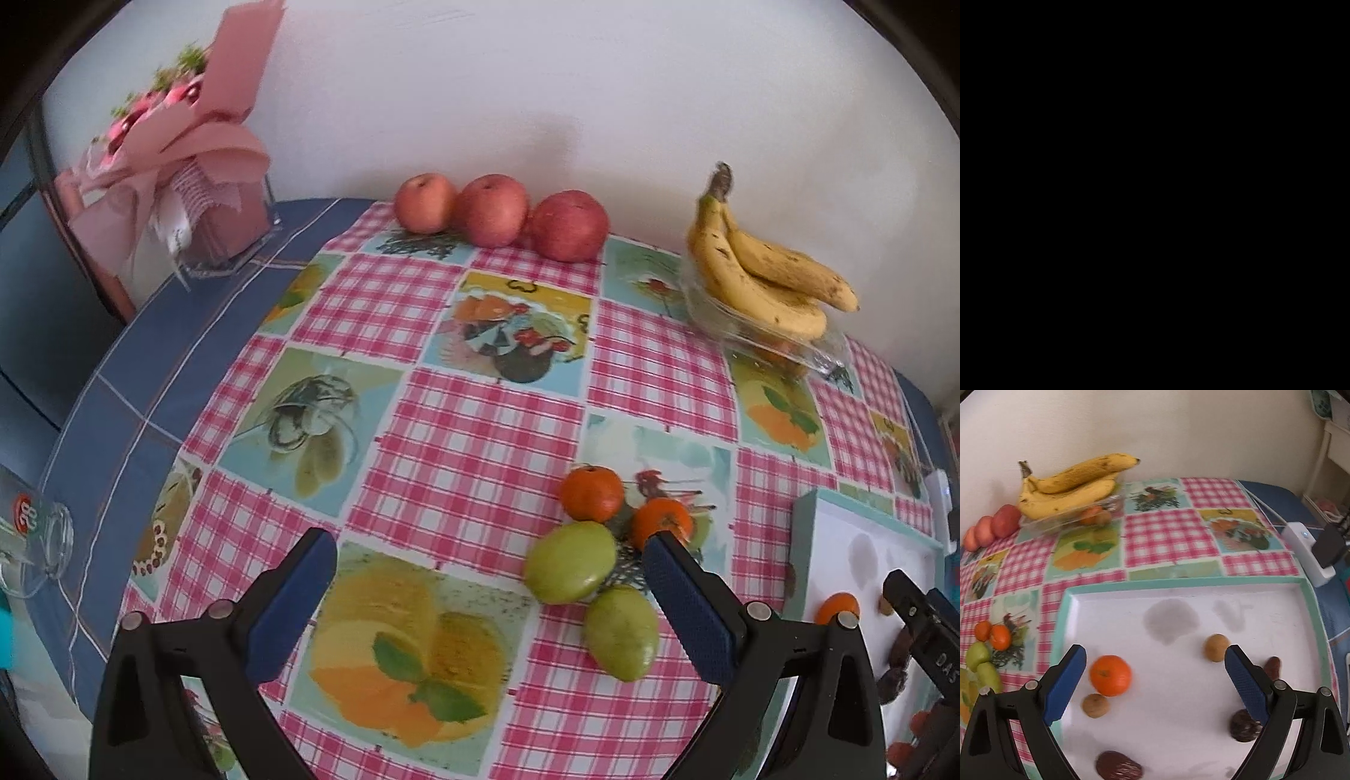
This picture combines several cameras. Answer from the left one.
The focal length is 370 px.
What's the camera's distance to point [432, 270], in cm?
~31.8 centimeters

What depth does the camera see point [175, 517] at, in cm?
~19.7 centimeters

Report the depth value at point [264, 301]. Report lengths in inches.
~12.2 inches

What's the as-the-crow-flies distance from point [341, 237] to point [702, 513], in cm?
~43.7 centimeters

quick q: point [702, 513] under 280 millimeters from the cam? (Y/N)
Y

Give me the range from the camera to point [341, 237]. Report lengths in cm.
~36.0 centimeters

